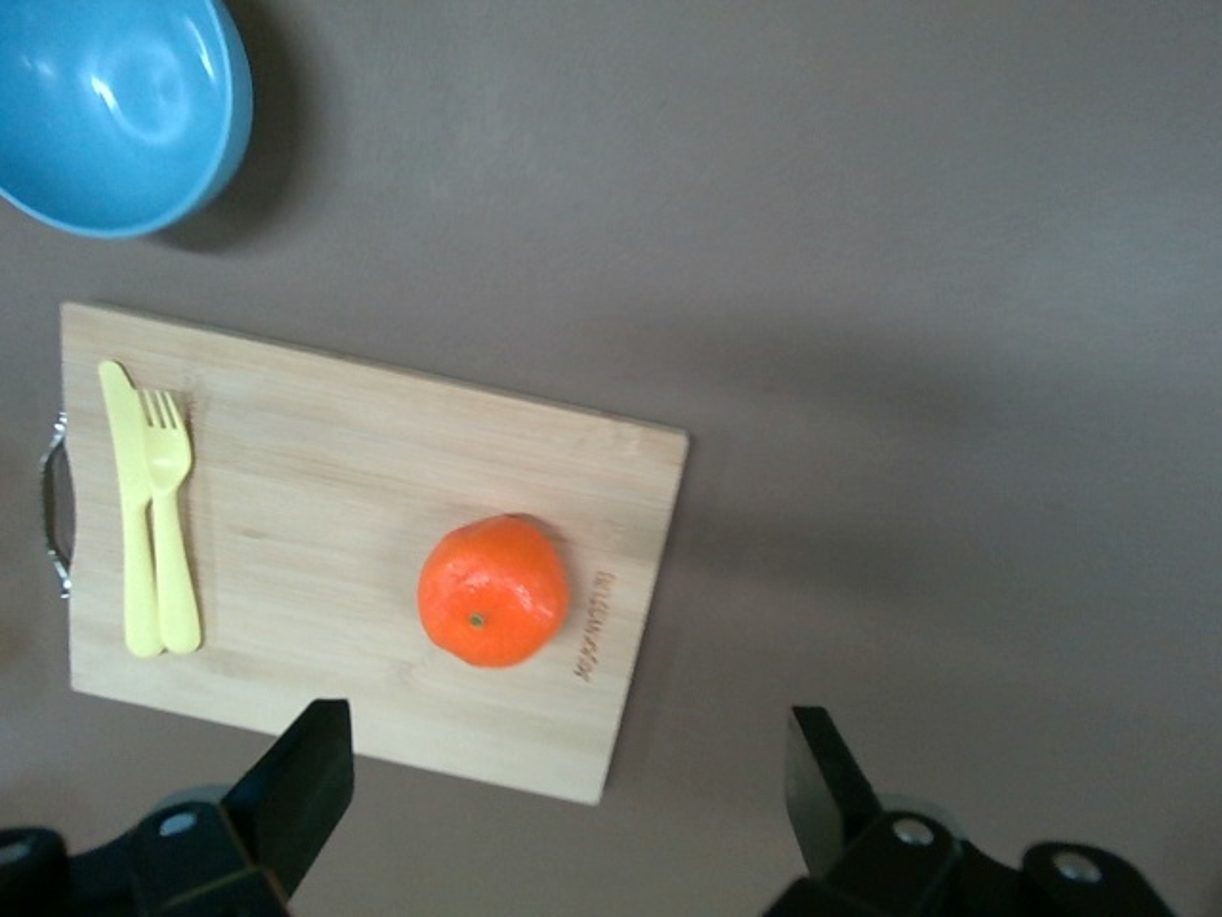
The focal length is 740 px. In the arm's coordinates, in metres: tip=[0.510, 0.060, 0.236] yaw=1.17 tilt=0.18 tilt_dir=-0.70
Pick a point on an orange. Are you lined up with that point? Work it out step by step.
Orange: at (495, 589)
Going straight down, the gripper lands at: (620, 473)
Error right in the image ≈ -0.057 m
Error up in the image ≈ -0.044 m
Image right, in the arm's axes = (cos(yaw), sin(yaw)) = (cos(1.17), sin(1.17)) = (0.390, 0.921)
Image up, in the arm's axes = (-sin(yaw), cos(yaw)) = (-0.921, 0.390)
Move = error right * image right + error up * image up = -0.057 * (0.390, 0.921) + (-0.044) * (-0.921, 0.390) = (0.018, -0.070) m
New position = tip + move = (0.510, 0.060) + (0.018, -0.070) = (0.528, -0.010) m
Distance to move = sqrt(0.018^2 + (-0.070)^2) = 0.072 m
Lined up (within 0.02 m)? 0.072 >= 0.02, so no
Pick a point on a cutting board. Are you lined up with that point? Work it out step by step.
Cutting board: at (323, 514)
Going straight down, the gripper lands at: (620, 473)
Error right in the image ≈ -0.161 m
Error up in the image ≈ -0.024 m
Image right, in the arm's axes = (cos(yaw), sin(yaw)) = (cos(1.17), sin(1.17)) = (0.390, 0.921)
Image up, in the arm's axes = (-sin(yaw), cos(yaw)) = (-0.921, 0.390)
Move = error right * image right + error up * image up = -0.161 * (0.390, 0.921) + (-0.024) * (-0.921, 0.390) = (-0.041, -0.158) m
New position = tip + move = (0.510, 0.060) + (-0.041, -0.158) = (0.469, -0.098) m
Distance to move = sqrt((-0.041)^2 + (-0.158)^2) = 0.163 m
Lined up (within 0.02 m)? 0.163 >= 0.02, so no
